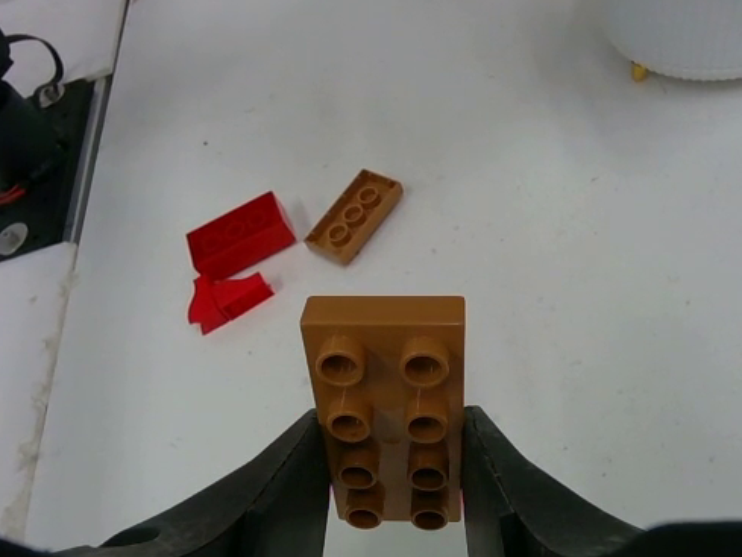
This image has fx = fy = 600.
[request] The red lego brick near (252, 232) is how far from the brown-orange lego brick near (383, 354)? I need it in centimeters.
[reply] It comes to 28.4 cm.
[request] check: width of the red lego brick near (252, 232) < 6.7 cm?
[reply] Yes
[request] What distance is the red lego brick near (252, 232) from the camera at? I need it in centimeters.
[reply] Depth: 37.5 cm.
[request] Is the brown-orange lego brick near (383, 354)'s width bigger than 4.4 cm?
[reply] No
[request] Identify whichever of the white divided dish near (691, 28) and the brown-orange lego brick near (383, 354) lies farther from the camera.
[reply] Looks like the white divided dish.
